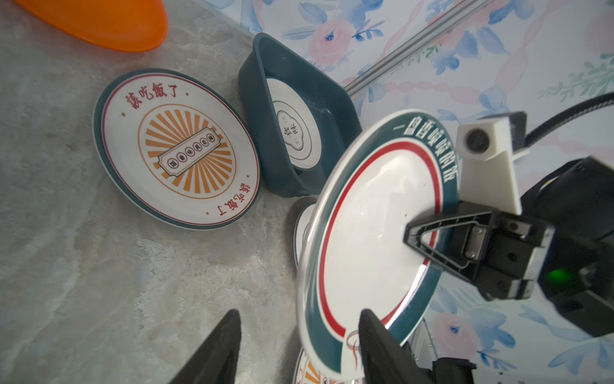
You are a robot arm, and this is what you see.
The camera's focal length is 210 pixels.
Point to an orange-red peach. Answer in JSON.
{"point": null}
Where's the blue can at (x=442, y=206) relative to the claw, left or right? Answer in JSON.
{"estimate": null}
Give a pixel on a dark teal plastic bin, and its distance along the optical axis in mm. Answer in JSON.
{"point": [266, 100], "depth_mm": 298}
